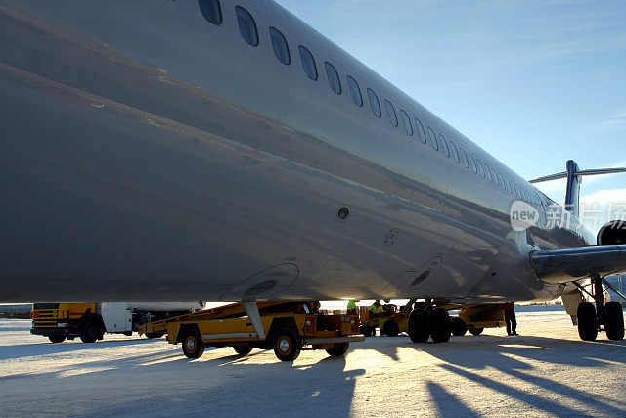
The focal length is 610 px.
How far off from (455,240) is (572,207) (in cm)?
1811

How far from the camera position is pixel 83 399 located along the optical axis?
7.22 metres

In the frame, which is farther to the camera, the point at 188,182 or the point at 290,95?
the point at 290,95

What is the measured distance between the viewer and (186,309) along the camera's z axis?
25.2 meters

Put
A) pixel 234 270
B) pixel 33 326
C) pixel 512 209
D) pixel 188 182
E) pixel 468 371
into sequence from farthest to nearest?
pixel 33 326, pixel 512 209, pixel 468 371, pixel 234 270, pixel 188 182

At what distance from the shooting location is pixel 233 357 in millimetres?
13287

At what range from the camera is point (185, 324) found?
14.0 m

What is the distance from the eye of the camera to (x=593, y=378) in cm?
703

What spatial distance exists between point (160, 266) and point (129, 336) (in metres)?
27.3

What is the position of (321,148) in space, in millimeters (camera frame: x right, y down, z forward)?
(72, -516, 5237)

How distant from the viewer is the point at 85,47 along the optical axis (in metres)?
3.29

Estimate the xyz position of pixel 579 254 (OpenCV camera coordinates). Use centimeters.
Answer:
(536, 90, 1215)

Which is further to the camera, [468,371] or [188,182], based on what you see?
[468,371]

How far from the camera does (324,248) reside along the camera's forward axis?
18.3ft

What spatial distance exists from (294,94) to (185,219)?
1591mm

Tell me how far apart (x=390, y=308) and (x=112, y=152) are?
23.8 metres

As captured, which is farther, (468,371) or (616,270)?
(616,270)

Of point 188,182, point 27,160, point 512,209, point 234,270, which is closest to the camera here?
point 27,160

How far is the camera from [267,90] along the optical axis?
465 centimetres

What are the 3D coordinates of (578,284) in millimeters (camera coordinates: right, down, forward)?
(6567, 1863, 14936)

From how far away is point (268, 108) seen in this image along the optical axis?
15.1 ft

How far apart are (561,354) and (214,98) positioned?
344 inches

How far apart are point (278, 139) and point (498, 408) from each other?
303cm
